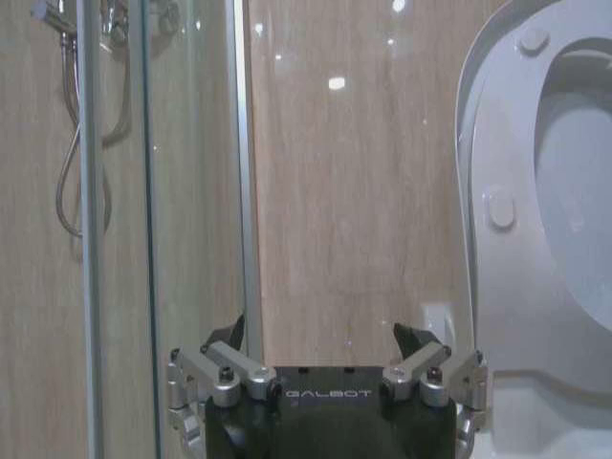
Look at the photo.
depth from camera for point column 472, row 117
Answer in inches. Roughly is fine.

18 in.

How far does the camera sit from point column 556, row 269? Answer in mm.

373 mm.

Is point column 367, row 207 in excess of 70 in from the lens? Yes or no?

No.

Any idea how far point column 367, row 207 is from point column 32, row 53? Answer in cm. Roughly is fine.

103 cm.

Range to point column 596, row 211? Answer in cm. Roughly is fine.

45 cm.

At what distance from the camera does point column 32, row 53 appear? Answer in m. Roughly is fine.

0.91 m.

